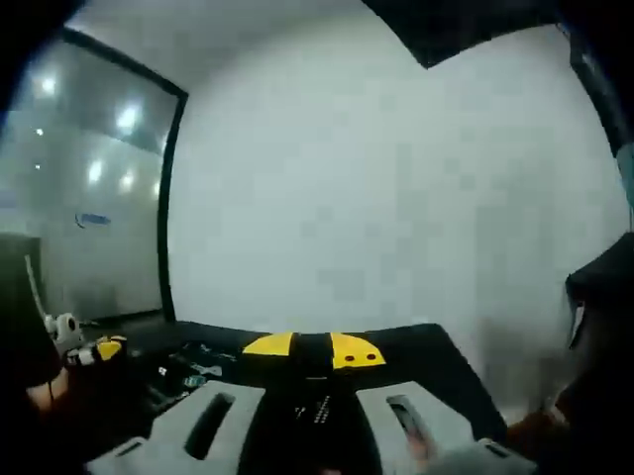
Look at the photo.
depth reading for the surface at (x=377, y=68) = 666 millimetres
distance to the surface at (x=344, y=71) minus distance to the surface at (x=387, y=322) = 104 millimetres
the surface at (x=178, y=101) depth (from camera) = 1046 millimetres
dist the surface at (x=344, y=71) to the surface at (x=466, y=289) = 992 millimetres
the surface at (x=466, y=289) depth = 533 millimetres
the surface at (x=376, y=196) or the surface at (x=461, y=381) nearer camera = the surface at (x=461, y=381)
